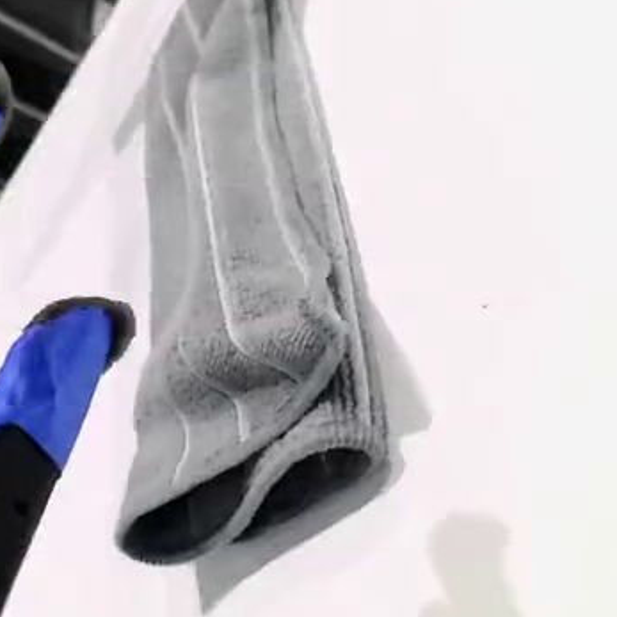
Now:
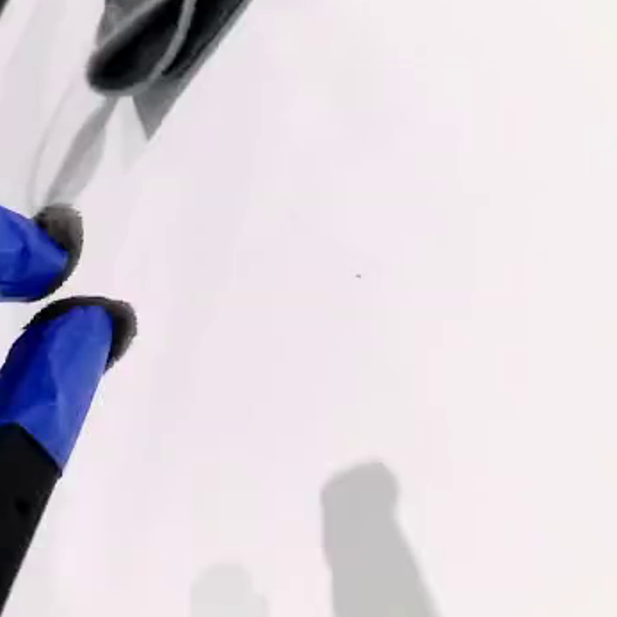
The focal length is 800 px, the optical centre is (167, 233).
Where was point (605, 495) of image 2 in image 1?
out of view
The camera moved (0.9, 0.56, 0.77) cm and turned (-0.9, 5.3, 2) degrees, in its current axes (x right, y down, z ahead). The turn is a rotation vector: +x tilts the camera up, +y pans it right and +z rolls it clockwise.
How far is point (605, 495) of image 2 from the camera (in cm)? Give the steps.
Match in image 1: out of view, so can't triangulate
Depth ≈ 11.7 cm
